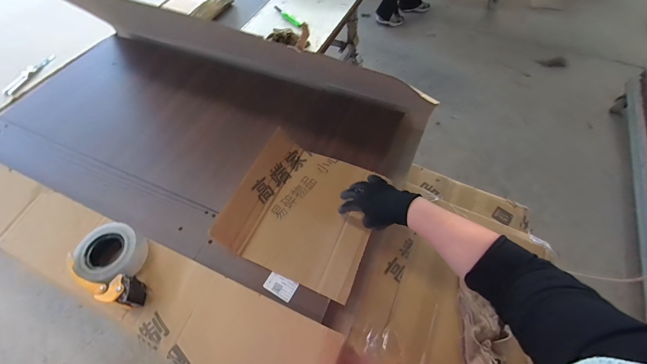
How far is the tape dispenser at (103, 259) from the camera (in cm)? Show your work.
Endpoints: (109, 222), (109, 302)
Physical size: about 15.2 cm
Size in the image = 302 - 222 = 80 px
Focal length: about 290 px
Depth = focal length * physical size / size in the image = 290 * 15.2 / 80 = 55.1 cm
